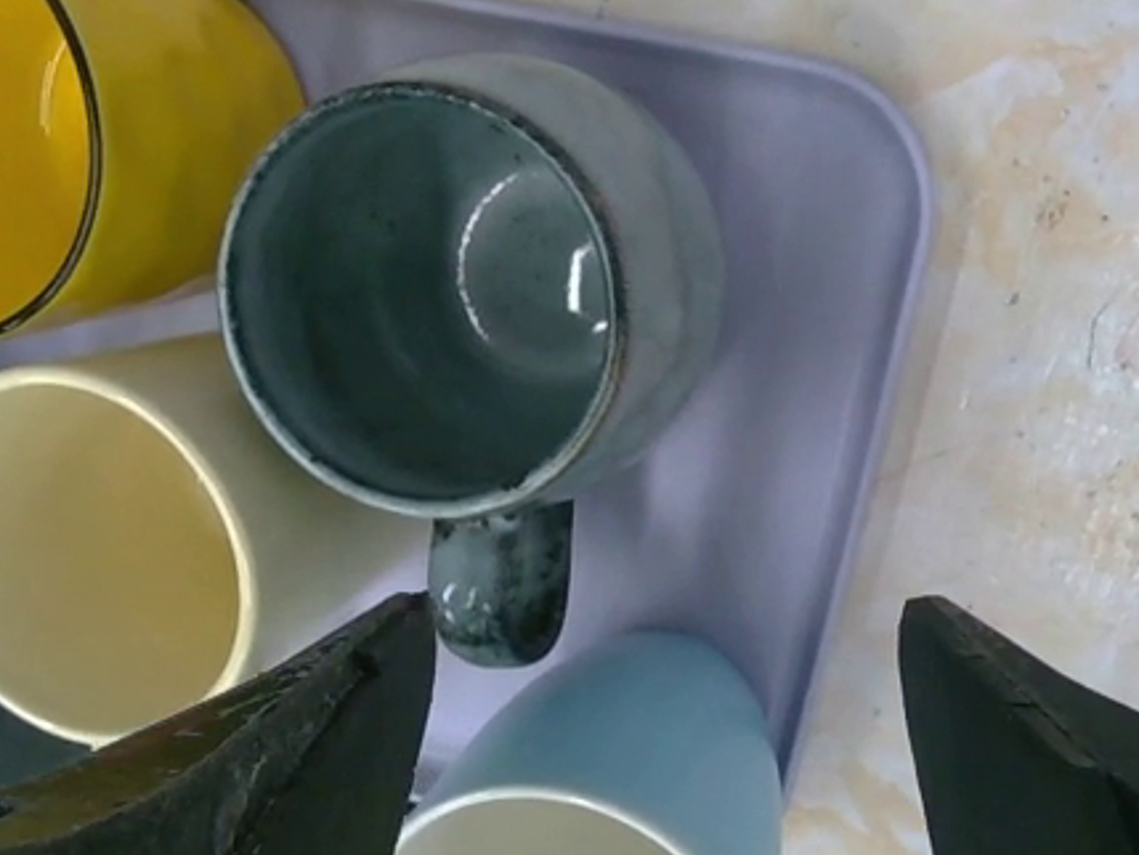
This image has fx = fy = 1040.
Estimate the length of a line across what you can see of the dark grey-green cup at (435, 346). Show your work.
True span ≈ 9.1 cm
Endpoints: (353, 496), (586, 75)
Span in the image = √((586 - 353)² + (496 - 75)²) = 481 px
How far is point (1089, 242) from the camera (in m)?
0.25
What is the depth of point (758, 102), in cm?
25.0
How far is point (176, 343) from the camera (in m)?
0.22
